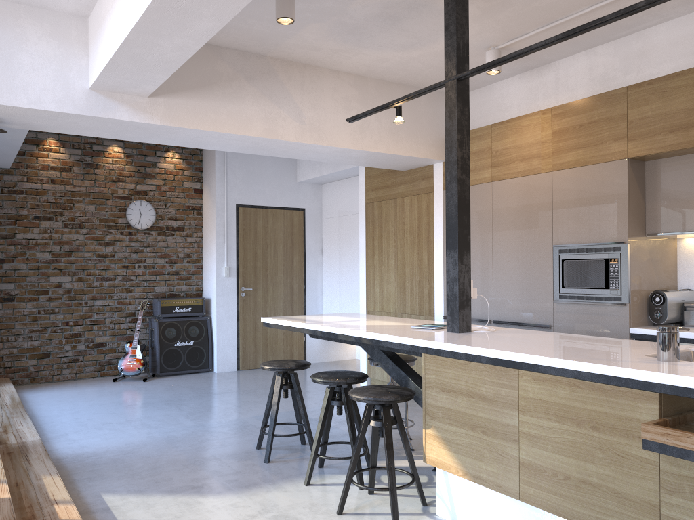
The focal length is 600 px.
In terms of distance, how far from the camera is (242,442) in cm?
443

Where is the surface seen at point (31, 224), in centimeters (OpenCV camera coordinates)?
(-358, -51, 681)

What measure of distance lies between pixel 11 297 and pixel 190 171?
2.59 m

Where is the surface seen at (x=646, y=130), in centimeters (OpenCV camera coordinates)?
(193, -89, 387)

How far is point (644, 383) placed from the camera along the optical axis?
2.06 metres

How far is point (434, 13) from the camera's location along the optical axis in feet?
12.4

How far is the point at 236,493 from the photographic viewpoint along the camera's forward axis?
341 centimetres

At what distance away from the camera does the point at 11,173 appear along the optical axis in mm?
6711

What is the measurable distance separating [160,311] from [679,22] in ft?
19.5

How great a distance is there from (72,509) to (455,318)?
7.15 feet

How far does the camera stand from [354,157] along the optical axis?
5.24 metres

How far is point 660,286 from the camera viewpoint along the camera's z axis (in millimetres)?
4183

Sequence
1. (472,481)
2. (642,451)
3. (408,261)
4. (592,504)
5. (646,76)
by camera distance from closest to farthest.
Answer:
(642,451) → (592,504) → (472,481) → (646,76) → (408,261)

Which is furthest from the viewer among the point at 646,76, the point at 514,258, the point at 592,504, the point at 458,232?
the point at 514,258

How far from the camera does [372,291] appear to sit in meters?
6.43

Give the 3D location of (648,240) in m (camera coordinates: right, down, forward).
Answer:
(2.06, -0.20, 4.11)

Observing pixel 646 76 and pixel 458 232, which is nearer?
pixel 458 232

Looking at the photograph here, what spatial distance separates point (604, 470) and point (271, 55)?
141 inches

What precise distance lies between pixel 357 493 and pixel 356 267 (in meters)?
4.45

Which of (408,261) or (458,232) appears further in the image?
(408,261)

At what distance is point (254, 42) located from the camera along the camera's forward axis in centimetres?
422

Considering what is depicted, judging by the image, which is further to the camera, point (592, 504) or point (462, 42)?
point (462, 42)

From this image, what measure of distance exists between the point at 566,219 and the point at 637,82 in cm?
103
